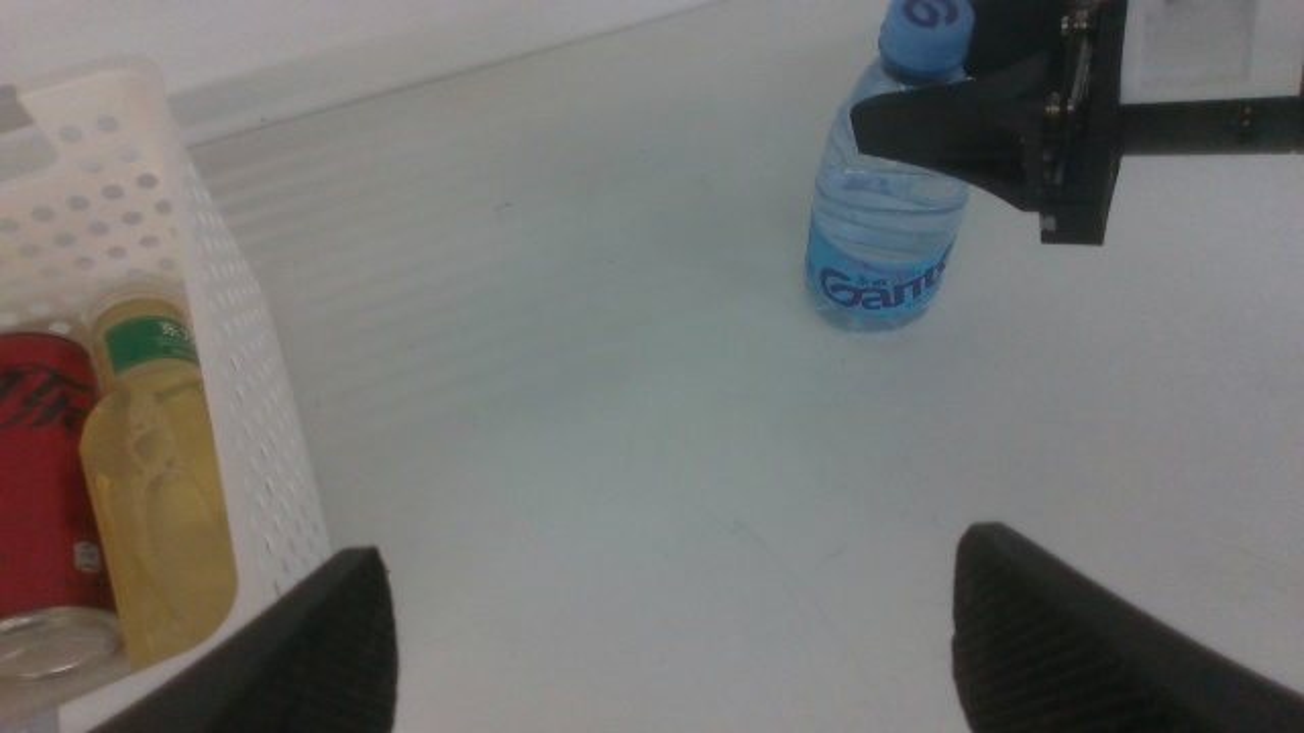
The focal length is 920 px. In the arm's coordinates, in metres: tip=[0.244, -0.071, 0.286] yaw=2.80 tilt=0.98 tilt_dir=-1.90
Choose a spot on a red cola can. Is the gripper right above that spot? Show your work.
Red cola can: pixel (41, 479)
Where the gripper would land: below the image
Gap right in the image ≈ -0.235 m
Gap up in the image ≈ 0.126 m
Image right, in the arm's axes = (cos(yaw), sin(yaw)) = (cos(2.80), sin(2.80)) = (-0.942, 0.335)
Image up, in the arm's axes = (-sin(yaw), cos(yaw)) = (-0.335, -0.942)
Move = gap right × image right + gap up × image up = -0.235 × (-0.942, 0.335) + 0.126 × (-0.335, -0.942) = (0.179, -0.197) m
New position = tip + move = (0.244, -0.071) + (0.179, -0.197) = (0.423, -0.268) m
Distance to move = √(0.179² + (-0.197)²) = 0.266 m
Lined up (within 0.02 m)? 0.266 ≥ 0.02, so no
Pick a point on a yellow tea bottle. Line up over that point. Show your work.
Yellow tea bottle: pixel (151, 499)
Where the gripper would land: below the image
Gap right in the image ≈ -0.191 m
Gap up in the image ≈ 0.116 m
Image right, in the arm's axes = (cos(yaw), sin(yaw)) = (cos(2.80), sin(2.80)) = (-0.942, 0.335)
Image up, in the arm's axes = (-sin(yaw), cos(yaw)) = (-0.335, -0.942)
Move = gap right × image right + gap up × image up = -0.191 × (-0.942, 0.335) + 0.116 × (-0.335, -0.942) = (0.141, -0.173) m
New position = tip + move = (0.244, -0.071) + (0.141, -0.173) = (0.385, -0.244) m
Distance to move = √(0.141² + (-0.173)²) = 0.223 m
Lined up already (within 0.02 m)? 0.223 ≥ 0.02, so no
